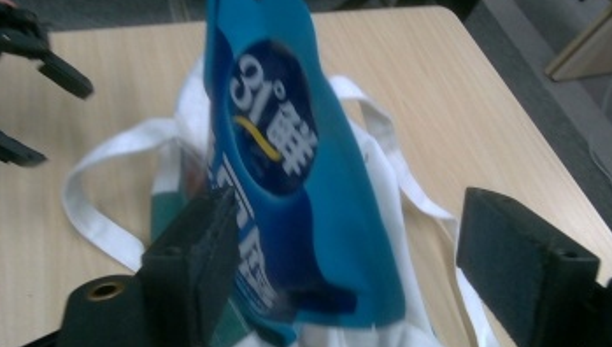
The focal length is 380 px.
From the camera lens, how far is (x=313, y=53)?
0.132 m

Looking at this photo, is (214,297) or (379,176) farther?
(379,176)

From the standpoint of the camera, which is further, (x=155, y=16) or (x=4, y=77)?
(x=155, y=16)

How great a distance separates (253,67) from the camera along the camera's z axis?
15.2 cm

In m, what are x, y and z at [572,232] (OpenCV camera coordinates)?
(0.293, 0.064, 0.408)

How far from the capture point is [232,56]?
0.523ft

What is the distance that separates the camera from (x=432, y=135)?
43.8cm

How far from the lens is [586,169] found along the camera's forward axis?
52.13 inches

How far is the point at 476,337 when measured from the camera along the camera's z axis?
333 mm

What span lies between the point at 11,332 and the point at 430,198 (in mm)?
376

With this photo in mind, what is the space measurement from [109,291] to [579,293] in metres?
0.082

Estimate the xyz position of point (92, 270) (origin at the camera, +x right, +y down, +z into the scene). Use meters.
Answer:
(-0.172, 0.078, 0.306)

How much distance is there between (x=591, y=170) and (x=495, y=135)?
1.173 m

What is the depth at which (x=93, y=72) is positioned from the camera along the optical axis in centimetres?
39.9

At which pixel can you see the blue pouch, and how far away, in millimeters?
(293, 163), 146 millimeters

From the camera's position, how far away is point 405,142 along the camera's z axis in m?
0.426

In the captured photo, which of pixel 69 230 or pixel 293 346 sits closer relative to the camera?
pixel 293 346
